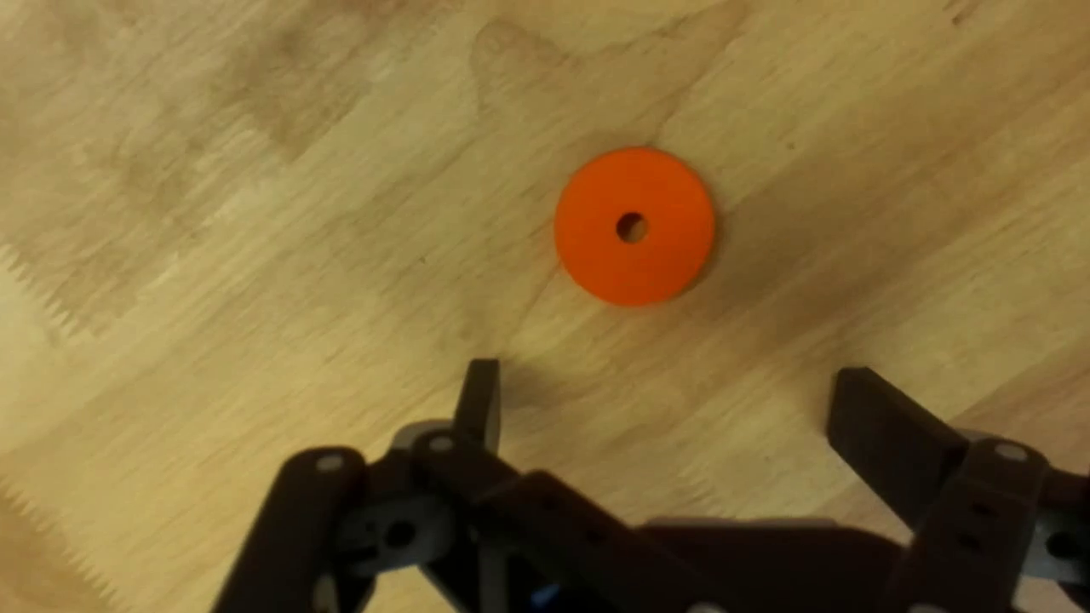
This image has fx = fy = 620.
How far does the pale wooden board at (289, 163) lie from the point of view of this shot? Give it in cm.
Around 15.9 cm.
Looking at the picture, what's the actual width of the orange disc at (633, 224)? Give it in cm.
Approximately 3.8 cm.
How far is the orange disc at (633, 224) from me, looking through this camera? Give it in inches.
Roughly 6.1 in from the viewpoint.
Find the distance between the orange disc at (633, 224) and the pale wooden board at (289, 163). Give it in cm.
Somewhere around 8.8 cm.
